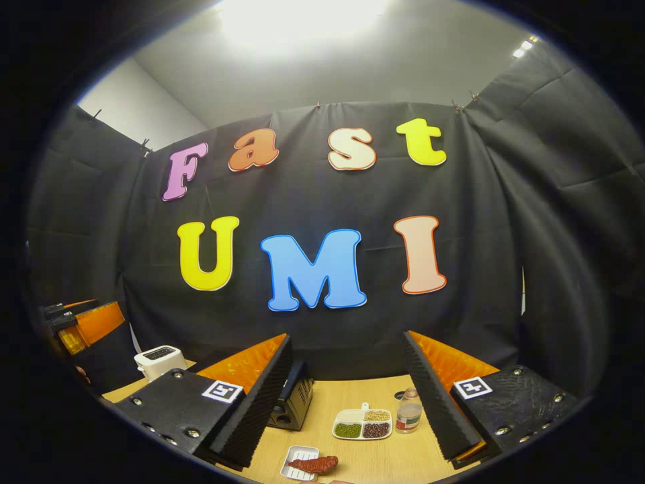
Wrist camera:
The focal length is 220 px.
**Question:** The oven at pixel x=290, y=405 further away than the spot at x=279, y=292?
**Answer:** no

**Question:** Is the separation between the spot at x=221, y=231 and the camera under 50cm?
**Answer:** no

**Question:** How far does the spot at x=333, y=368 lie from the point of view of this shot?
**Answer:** about 65.6cm

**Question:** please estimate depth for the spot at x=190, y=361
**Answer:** about 67.5cm

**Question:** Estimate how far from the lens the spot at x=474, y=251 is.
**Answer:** about 65.0cm

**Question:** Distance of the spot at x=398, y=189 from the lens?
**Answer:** about 73.6cm

